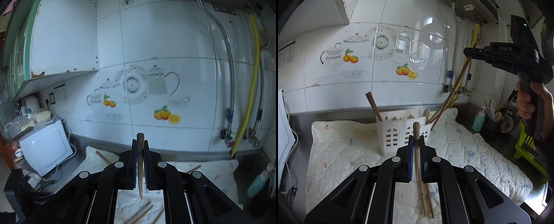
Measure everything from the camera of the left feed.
Query: Compute the norm of the vector from the spot at pixel (136, 107) to the white appliance at (45, 148). Use centimetres.
Result: approx 54.9 centimetres
Query: Compute the norm of the vector from the spot at pixel (197, 83) to the spot at pixel (77, 79). Use centimetres.
Result: approx 54.2 centimetres
Query: Compute the norm of the vector from the spot at pixel (193, 152) to the spot at pixel (112, 139). Use centimetres.
Result: approx 38.0 centimetres
Query: Compute the norm of the vector from the spot at pixel (216, 163) to the spot at pixel (191, 155). Use centimetres.
Result: approx 12.3 centimetres
